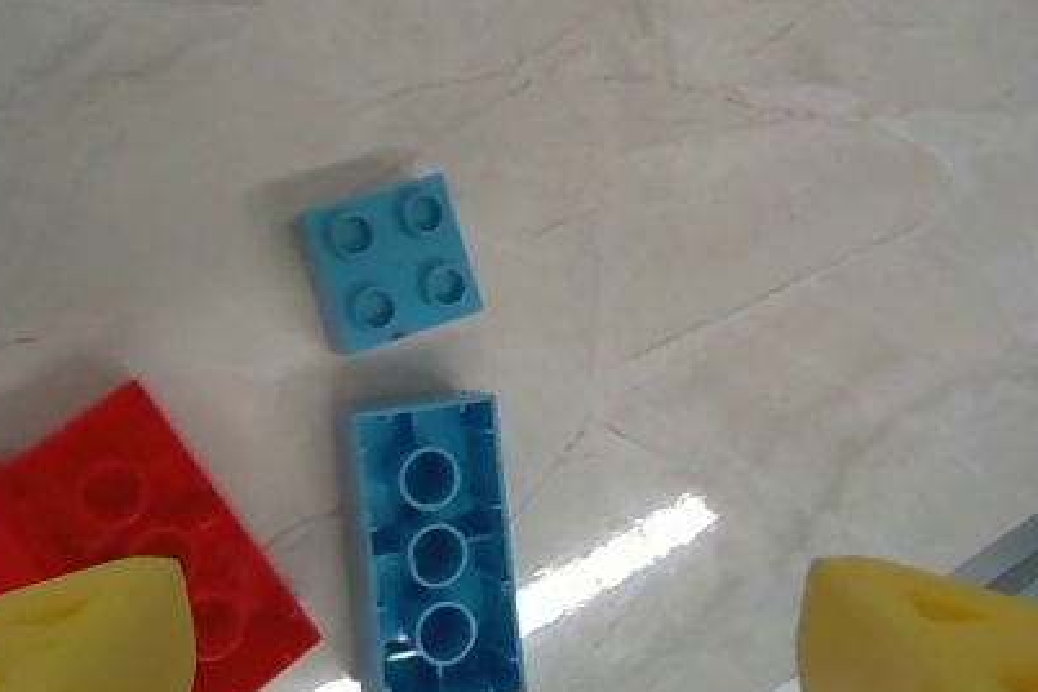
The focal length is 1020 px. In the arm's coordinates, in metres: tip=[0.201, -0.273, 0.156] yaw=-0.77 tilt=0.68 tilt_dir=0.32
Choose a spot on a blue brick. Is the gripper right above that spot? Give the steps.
Blue brick: at (435, 587)
Spot straight below the gripper: (268, 474)
Error right in the picture ≈ 0.031 m
Error up in the picture ≈ -0.022 m
Picture right, in the arm's axes = (cos(yaw), sin(yaw)) = (cos(-0.77), sin(-0.77)) = (0.718, -0.696)
Picture up, in the arm's axes = (-sin(yaw), cos(yaw)) = (0.696, 0.718)
Move = error right × picture right + error up × picture up = 0.031 × (0.718, -0.696) + (-0.022) × (0.696, 0.718) = (0.007, -0.037) m
Goal = tip + move = (0.201, -0.273) + (0.007, -0.037) = (0.208, -0.310) m
Length of the move = √(0.007² + (-0.037)²) = 0.038 m
Lined up (within 0.02 m)? 0.038 ≥ 0.02, so no
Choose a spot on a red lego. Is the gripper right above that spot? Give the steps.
Red lego: at (107, 489)
Spot straight below the gripper: (268, 474)
Error right in the picture ≈ -0.033 m
Error up in the picture ≈ 0.000 m
Picture right, in the arm's axes = (cos(yaw), sin(yaw)) = (cos(-0.77), sin(-0.77)) = (0.718, -0.696)
Picture up, in the arm's axes = (-sin(yaw), cos(yaw)) = (0.696, 0.718)
Move = error right × picture right + error up × picture up = -0.033 × (0.718, -0.696) + 0.000 × (0.696, 0.718) = (-0.024, 0.023) m
Goal = tip + move = (0.201, -0.273) + (-0.024, 0.023) = (0.177, -0.250) m
Length of the move = √((-0.024)² + 0.023²) = 0.033 m
Lined up (within 0.02 m)? 0.033 ≥ 0.02, so no
